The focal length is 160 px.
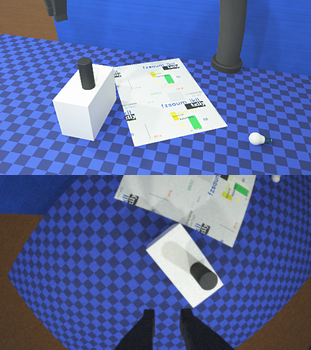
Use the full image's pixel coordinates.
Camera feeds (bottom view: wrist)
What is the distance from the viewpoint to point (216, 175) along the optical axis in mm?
305

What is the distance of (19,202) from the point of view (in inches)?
20.09

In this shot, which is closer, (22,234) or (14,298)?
(22,234)

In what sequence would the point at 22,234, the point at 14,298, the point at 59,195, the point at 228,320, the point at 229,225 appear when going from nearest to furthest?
the point at 229,225
the point at 228,320
the point at 59,195
the point at 22,234
the point at 14,298

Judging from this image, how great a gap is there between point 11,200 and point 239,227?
2.892ft

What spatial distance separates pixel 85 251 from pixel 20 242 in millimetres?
1360

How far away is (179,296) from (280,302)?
1.156 feet

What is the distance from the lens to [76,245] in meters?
0.338

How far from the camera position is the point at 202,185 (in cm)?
31.1

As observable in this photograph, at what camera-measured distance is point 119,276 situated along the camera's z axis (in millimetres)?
354

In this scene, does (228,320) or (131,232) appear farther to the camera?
(228,320)

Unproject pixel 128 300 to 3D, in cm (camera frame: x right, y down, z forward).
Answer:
(-6.7, 9.2, 36.8)

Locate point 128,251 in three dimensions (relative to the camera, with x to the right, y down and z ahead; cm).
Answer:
(-6.0, -2.4, 34.2)

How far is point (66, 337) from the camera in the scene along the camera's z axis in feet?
1.303

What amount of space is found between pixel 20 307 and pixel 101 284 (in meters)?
1.707

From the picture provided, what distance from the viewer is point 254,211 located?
0.322m

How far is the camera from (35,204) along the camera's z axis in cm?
62.9
